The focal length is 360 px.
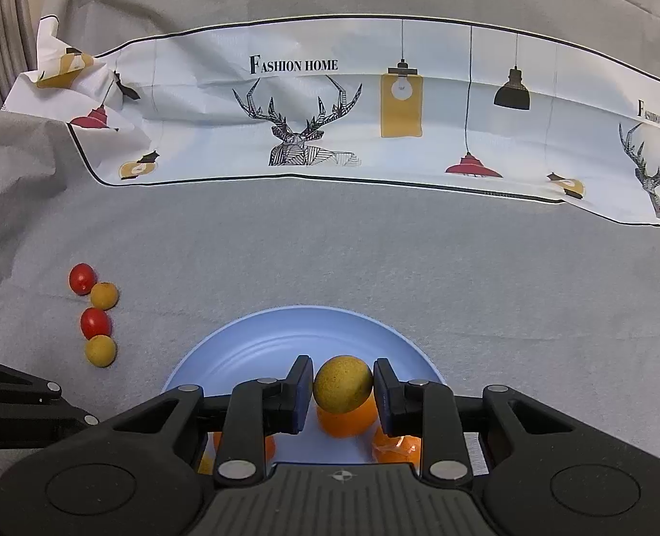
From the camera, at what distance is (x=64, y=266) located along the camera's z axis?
337mm

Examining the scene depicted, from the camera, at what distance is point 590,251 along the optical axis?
0.34 meters

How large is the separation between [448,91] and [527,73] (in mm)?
130

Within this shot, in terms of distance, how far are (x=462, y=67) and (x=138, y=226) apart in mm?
484

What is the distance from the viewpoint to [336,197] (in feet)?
1.33

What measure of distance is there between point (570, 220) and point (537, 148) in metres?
0.16

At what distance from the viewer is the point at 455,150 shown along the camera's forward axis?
18.92 inches

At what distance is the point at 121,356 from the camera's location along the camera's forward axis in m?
0.26

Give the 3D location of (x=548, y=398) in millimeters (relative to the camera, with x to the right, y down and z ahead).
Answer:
(169, 101, 228)

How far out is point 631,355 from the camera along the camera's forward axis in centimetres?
24.2

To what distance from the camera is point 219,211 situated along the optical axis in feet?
1.30

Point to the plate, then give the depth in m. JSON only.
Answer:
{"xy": [251, 339], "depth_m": 0.266}

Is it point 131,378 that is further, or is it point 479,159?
point 479,159

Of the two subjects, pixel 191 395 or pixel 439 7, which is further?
pixel 439 7

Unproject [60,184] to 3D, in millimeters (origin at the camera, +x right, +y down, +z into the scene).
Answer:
(-370, -118, 379)

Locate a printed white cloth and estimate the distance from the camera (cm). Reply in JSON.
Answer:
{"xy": [395, 118], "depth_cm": 49.7}

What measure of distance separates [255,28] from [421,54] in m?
0.24

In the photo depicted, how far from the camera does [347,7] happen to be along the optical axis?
41.1cm

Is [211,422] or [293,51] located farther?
[293,51]
